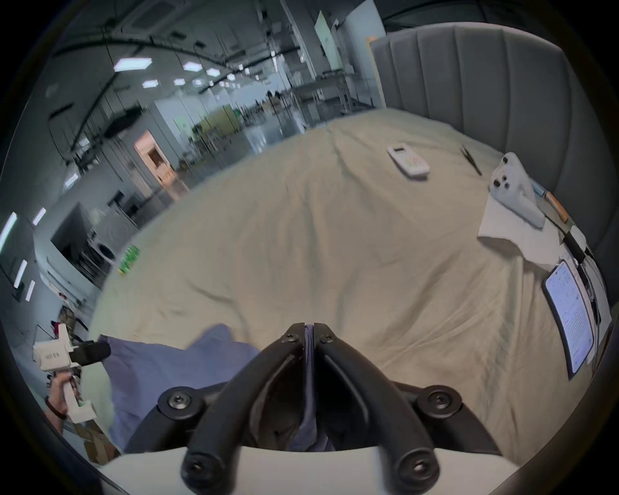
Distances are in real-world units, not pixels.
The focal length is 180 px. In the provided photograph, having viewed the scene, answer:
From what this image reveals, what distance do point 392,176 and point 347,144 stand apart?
22.5cm

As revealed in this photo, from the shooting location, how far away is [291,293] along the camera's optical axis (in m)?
0.240

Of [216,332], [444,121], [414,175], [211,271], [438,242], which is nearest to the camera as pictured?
[438,242]

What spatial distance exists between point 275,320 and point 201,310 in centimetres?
15.6

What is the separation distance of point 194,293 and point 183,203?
649 millimetres

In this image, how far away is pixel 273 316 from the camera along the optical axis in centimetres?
22.7

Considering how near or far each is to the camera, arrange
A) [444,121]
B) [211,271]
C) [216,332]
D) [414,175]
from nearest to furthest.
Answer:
1. [216,332]
2. [414,175]
3. [211,271]
4. [444,121]

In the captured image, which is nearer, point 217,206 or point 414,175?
point 414,175

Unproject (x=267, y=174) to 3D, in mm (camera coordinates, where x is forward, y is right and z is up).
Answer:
(508, -127, 216)

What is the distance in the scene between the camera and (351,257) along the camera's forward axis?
241 millimetres

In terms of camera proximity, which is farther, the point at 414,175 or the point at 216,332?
the point at 414,175

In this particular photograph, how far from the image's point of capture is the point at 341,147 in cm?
46.0

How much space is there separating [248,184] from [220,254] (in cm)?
26.2

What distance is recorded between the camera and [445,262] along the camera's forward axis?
0.611ft

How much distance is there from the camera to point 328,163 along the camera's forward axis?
42.4 centimetres

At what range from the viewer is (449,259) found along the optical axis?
0.608ft

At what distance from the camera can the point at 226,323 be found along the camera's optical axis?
24.2 cm

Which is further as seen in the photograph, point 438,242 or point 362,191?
point 362,191

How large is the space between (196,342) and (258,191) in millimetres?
380

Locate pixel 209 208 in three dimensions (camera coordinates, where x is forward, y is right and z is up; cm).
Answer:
(52.3, -32.3, 12.4)

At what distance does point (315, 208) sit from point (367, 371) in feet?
0.959

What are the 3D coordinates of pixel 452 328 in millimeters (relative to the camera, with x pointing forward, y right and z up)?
(141, 149, -85)

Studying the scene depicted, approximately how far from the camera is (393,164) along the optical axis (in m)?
0.335
